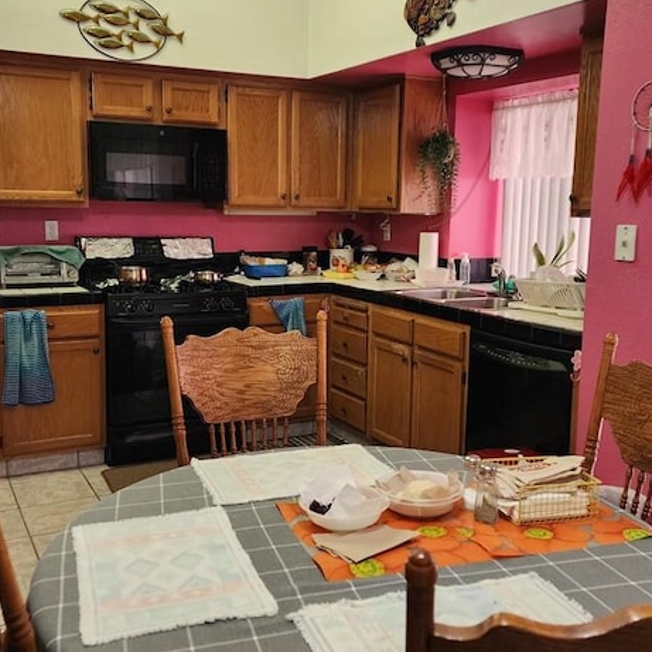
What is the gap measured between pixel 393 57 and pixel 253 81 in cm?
110

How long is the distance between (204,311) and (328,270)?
126cm

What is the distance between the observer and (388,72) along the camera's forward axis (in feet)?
14.3

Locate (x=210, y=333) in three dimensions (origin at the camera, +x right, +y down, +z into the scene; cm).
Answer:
(-66, 4, 419)

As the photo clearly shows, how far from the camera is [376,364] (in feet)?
13.6

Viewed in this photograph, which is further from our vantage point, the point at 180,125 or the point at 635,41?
the point at 180,125

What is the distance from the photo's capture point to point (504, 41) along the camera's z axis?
11.3 ft

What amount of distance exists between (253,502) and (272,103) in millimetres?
3637

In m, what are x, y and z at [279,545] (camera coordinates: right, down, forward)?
(-0.09, 0.40, 1.35)

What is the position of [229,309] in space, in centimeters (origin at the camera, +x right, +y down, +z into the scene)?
(-55, -10, 422)

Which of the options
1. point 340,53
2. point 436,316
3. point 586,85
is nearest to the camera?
point 586,85

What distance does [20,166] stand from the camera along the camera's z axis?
406cm

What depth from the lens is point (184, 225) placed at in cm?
484

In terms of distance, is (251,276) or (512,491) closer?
(512,491)

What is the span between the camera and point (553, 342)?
2.97 meters

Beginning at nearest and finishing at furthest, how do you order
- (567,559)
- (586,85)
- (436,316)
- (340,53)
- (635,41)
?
1. (567,559)
2. (635,41)
3. (586,85)
4. (436,316)
5. (340,53)

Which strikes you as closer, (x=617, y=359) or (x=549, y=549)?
(x=549, y=549)

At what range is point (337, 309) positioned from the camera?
4528 millimetres

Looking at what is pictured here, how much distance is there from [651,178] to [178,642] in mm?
2162

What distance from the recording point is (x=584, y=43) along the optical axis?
119 inches

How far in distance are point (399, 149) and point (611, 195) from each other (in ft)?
6.54

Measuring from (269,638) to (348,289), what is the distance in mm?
3416

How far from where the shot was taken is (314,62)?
4625mm
